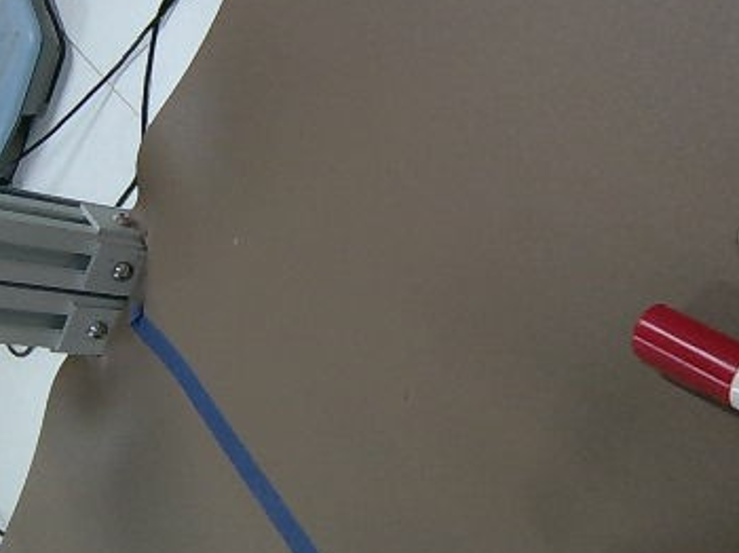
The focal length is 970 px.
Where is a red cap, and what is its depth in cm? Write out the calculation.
Position in the image: (695, 355)
Edges: (637, 327), (734, 374)
Size in the image = sqrt((734 - 637)^2 + (374 - 327)^2) = 108 px
True size ≈ 2.8 cm
Depth = focal length * true size / size in the image = 970 * 2.8 / 108 = 25.1 cm
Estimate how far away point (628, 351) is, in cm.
26.8
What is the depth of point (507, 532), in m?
0.288
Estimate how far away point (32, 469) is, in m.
0.518
